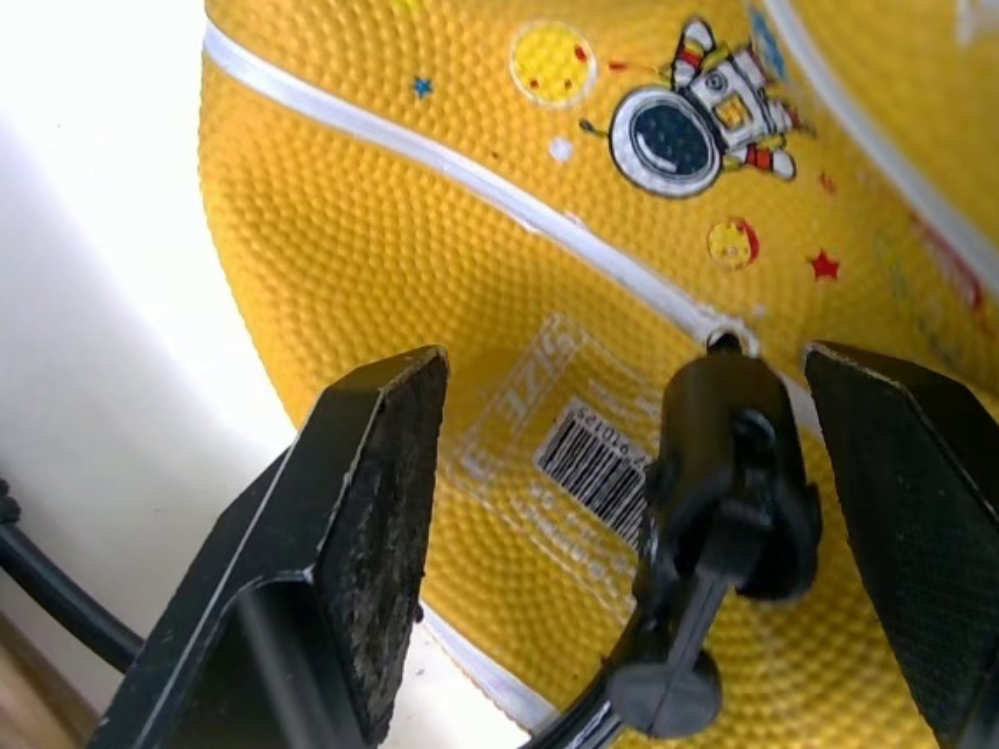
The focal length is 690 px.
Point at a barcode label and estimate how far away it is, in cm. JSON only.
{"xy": [585, 455], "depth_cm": 11.3}
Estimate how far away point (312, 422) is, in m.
0.07
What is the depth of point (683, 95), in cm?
10.1
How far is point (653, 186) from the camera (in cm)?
10.7
